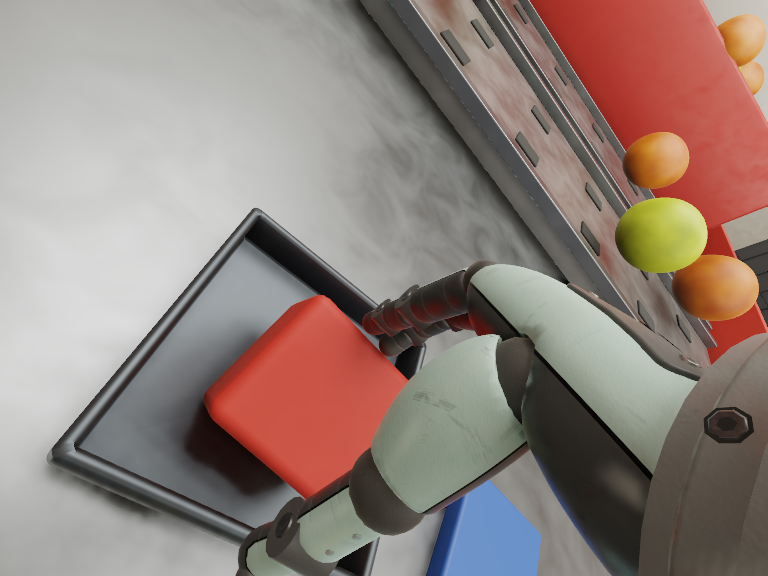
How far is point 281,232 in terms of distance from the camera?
0.24 m

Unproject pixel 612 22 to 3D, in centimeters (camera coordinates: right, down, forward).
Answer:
(54.7, -63.6, 94.6)

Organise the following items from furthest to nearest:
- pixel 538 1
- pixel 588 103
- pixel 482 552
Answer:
1. pixel 588 103
2. pixel 538 1
3. pixel 482 552

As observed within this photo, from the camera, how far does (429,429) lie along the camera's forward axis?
3.00 inches

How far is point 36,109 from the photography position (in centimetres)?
20.1

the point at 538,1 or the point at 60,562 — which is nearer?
the point at 60,562

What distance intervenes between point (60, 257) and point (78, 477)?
98 mm

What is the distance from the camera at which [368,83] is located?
42.8 centimetres

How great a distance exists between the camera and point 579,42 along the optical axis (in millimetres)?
993

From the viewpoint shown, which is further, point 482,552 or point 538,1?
point 538,1

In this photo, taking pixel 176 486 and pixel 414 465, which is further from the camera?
pixel 176 486

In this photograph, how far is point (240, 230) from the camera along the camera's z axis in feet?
0.71

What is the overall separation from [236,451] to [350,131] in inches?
11.49

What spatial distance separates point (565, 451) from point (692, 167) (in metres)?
1.31

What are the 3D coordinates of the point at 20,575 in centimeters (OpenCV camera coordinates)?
(-12.9, 10.2, 14.0)

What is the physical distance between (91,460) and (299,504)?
0.309 ft

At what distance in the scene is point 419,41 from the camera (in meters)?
0.47

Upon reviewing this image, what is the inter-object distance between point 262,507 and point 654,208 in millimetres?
605

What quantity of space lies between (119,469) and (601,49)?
1.24 metres

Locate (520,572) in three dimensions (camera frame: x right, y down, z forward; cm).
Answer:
(9.6, 20.1, 27.9)

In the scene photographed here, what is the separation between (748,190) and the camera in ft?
3.37

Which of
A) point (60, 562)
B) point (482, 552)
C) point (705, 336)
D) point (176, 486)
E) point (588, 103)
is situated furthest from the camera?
point (588, 103)

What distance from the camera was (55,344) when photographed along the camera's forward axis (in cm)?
17.1
